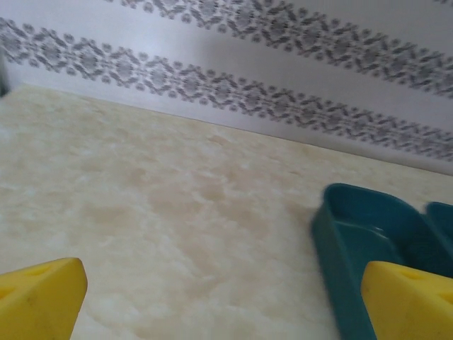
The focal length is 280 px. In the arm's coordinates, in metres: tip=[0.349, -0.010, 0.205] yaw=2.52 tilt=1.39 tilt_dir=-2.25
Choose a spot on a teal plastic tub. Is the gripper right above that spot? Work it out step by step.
Teal plastic tub: at (362, 226)
Spot straight below the gripper: below the picture
Error right in the picture: about 0.276 m
Error up in the picture: about 0.242 m
Picture right, in the arm's axes = (cos(yaw), sin(yaw)) = (cos(2.52), sin(2.52)) = (-0.813, 0.582)
Picture up, in the arm's axes = (-sin(yaw), cos(yaw)) = (-0.582, -0.813)
Move = error right * picture right + error up * picture up = 0.276 * (-0.813, 0.582) + 0.242 * (-0.582, -0.813) = (-0.365, -0.036) m
New position = tip + move = (0.349, -0.010) + (-0.365, -0.036) = (-0.016, -0.046) m
Distance to move = sqrt((-0.365)^2 + (-0.036)^2) = 0.367 m
Lined up (within 0.02 m)? 0.367 >= 0.02, so no
